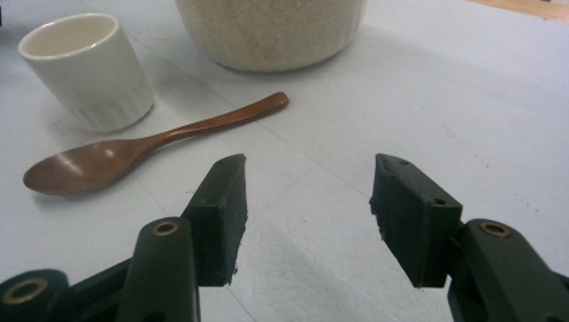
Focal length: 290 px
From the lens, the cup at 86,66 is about 18.4 cm away.
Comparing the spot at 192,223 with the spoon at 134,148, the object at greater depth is the spoon at 134,148.
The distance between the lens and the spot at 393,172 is 8.7 cm.
